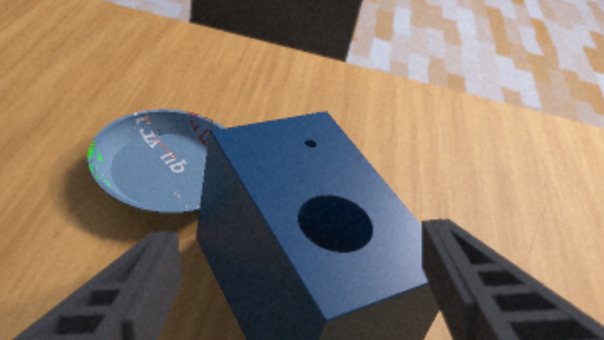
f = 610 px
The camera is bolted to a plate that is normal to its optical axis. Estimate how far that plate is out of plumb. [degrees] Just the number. 41
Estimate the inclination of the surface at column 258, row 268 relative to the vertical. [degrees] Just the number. 0
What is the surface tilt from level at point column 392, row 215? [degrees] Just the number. 0
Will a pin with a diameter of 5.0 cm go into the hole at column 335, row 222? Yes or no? No
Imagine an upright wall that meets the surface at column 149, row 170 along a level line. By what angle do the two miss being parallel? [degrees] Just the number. 90
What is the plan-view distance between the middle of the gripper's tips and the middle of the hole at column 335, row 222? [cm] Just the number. 3.9
